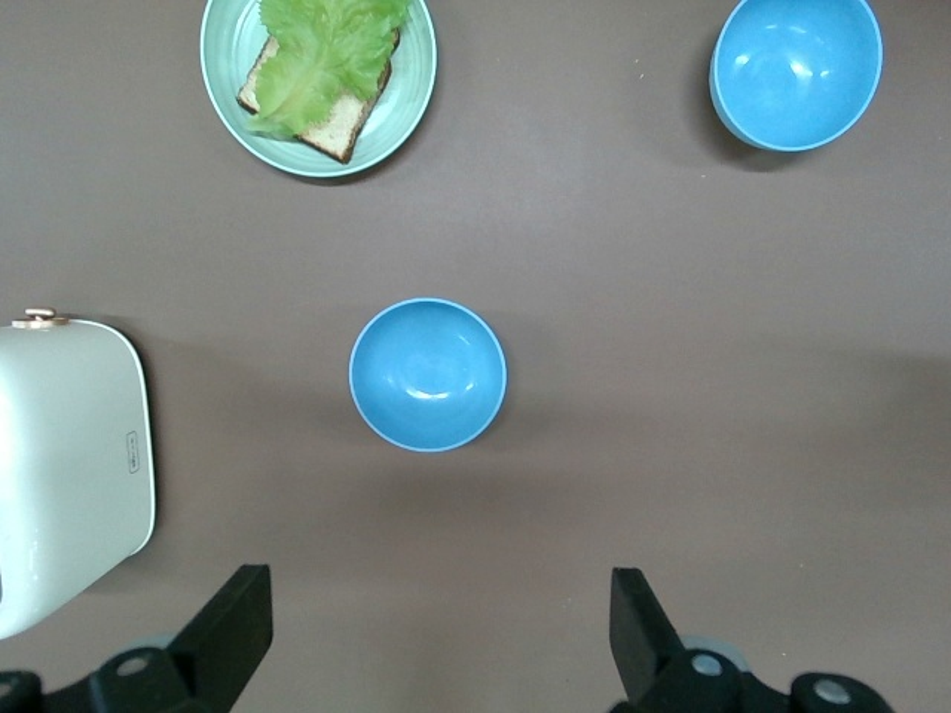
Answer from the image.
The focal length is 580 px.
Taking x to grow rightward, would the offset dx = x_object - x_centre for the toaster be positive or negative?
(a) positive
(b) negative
b
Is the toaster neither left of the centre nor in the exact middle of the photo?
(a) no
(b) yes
a
